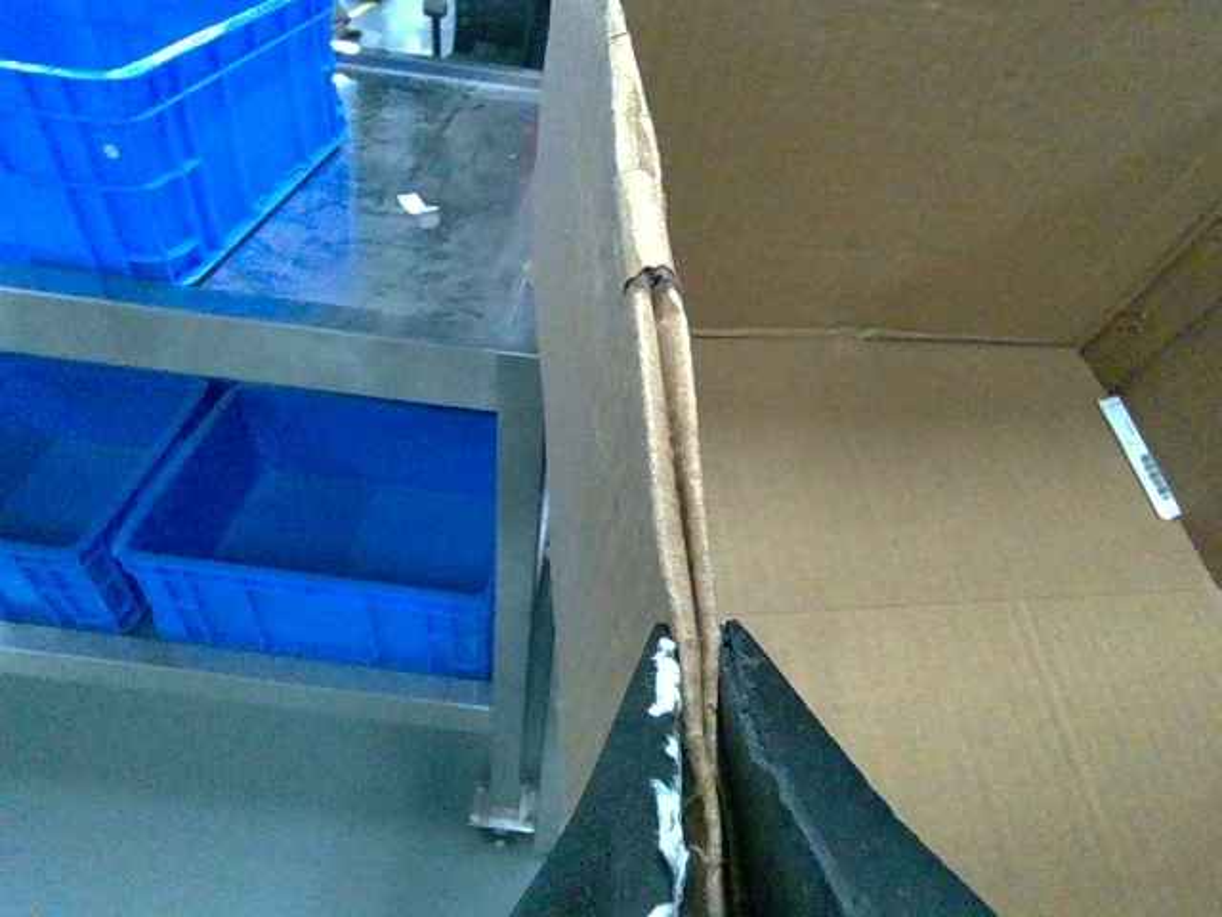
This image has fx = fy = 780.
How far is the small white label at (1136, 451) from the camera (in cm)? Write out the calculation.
Actual size ≈ 6.8 cm
Edges: (1107, 397), (1173, 518)
Size in the image = √((1173 − 1107)² + (518 − 397)²) = 138 px
Distance = focal length × actual size ÷ size in the image = 780 × 6.8 ÷ 138 = 38.4 cm
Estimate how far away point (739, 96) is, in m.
0.264
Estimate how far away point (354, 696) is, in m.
0.915
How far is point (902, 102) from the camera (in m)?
0.273
